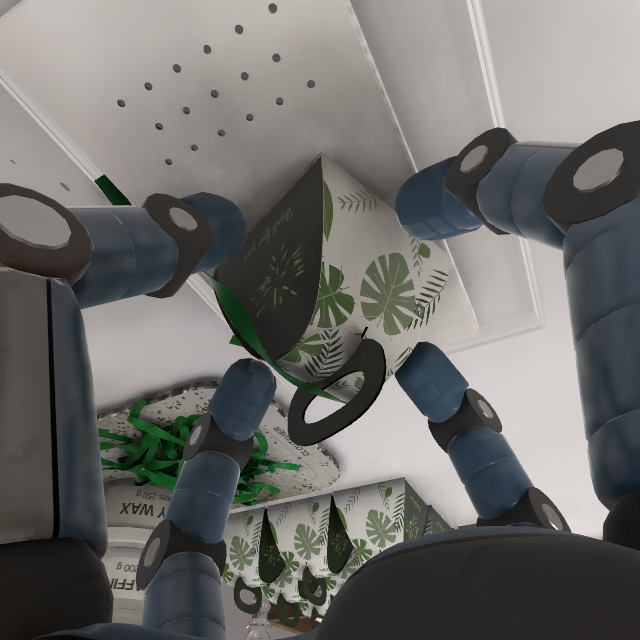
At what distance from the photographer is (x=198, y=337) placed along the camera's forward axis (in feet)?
0.880

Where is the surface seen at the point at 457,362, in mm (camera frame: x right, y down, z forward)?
(83, 26, 285)

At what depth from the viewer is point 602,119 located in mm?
176

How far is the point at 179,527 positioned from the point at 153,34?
0.150 meters

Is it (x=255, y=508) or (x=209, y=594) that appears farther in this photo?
(x=255, y=508)

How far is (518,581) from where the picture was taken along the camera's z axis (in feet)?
0.100

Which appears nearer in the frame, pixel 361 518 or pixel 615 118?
pixel 615 118

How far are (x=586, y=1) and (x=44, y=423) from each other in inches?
7.39

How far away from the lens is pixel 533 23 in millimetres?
153

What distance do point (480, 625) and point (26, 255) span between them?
0.264ft

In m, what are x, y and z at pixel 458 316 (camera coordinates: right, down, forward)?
(0.064, -0.002, 0.216)

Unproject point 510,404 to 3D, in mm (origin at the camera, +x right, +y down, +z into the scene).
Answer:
(129, 57, 318)

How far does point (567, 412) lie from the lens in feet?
1.069

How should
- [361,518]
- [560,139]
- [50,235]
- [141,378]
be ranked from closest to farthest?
[50,235] < [560,139] < [141,378] < [361,518]

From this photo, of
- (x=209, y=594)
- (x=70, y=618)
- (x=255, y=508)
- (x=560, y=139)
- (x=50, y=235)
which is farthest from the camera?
(x=255, y=508)

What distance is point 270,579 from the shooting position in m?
0.446

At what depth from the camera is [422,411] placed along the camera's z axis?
18.2 centimetres

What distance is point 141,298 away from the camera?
0.245 m

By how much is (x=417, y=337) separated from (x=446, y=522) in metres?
0.385

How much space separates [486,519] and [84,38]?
0.192 m

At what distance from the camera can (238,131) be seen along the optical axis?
152 mm

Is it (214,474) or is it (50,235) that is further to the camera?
(214,474)

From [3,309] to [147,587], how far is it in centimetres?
11.3
